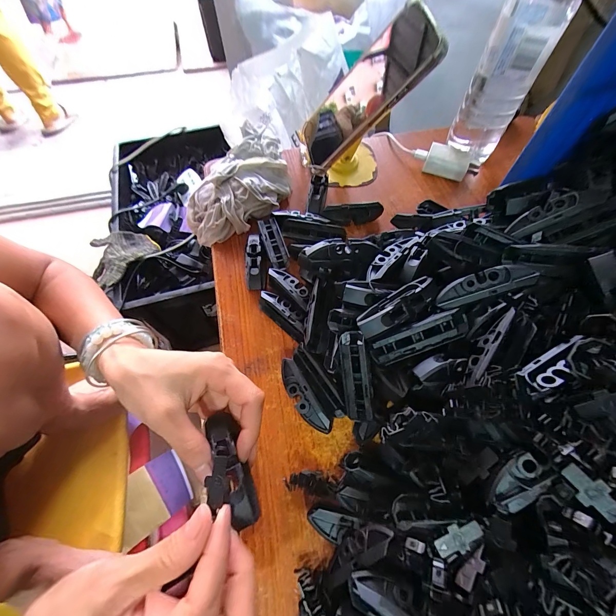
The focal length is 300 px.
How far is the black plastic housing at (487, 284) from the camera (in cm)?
22.3
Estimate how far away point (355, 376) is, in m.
0.229
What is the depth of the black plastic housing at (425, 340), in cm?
22.3
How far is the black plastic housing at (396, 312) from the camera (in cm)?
22.5
